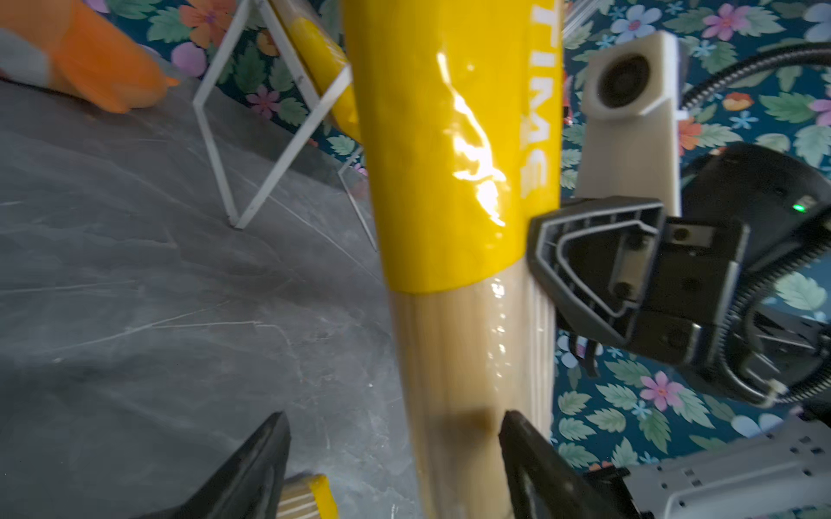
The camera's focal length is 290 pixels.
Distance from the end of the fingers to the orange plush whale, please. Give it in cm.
34.9 cm.
